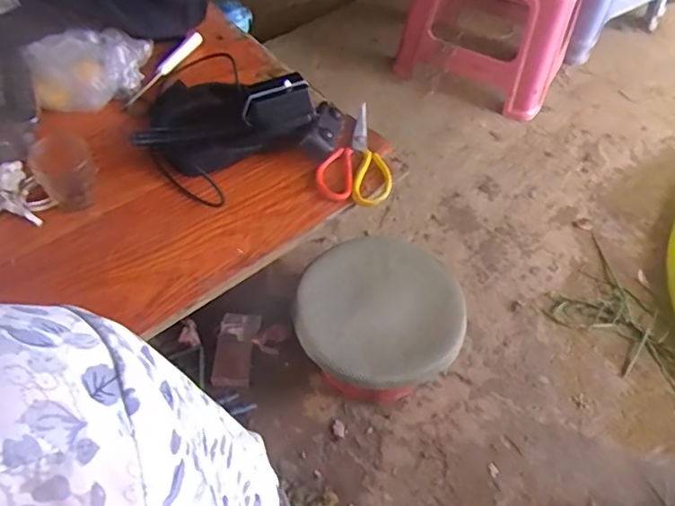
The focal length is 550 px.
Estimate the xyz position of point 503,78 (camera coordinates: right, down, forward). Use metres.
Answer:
(0.365, -0.385, 1.205)

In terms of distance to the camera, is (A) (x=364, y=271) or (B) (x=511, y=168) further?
(B) (x=511, y=168)

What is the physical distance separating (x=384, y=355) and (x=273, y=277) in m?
0.277

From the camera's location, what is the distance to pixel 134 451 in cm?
15.5

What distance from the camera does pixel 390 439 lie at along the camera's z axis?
31.36 inches

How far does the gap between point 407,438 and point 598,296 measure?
1.430 feet

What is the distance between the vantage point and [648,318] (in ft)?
3.084

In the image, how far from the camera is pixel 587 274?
993 mm

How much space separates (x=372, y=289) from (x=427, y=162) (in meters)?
0.449

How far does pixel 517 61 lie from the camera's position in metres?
1.172

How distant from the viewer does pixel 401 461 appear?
0.779 m

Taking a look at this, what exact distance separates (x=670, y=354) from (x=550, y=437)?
26.0 cm

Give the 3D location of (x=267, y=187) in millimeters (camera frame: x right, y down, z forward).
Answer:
(-94, -89, 740)

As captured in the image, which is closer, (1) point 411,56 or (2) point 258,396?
(2) point 258,396

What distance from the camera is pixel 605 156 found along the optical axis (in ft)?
3.882

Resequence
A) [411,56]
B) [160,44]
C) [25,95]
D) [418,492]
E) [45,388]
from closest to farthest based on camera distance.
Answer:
[45,388]
[25,95]
[418,492]
[160,44]
[411,56]

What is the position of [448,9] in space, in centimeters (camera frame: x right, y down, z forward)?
(28.1, -61.8, 138.7)

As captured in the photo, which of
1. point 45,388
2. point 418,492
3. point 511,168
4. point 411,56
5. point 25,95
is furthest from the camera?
point 411,56

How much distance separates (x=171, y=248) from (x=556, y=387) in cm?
61.8

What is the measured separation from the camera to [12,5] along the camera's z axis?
679 millimetres

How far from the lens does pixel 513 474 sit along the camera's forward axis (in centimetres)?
78.2

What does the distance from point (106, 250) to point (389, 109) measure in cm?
78.7
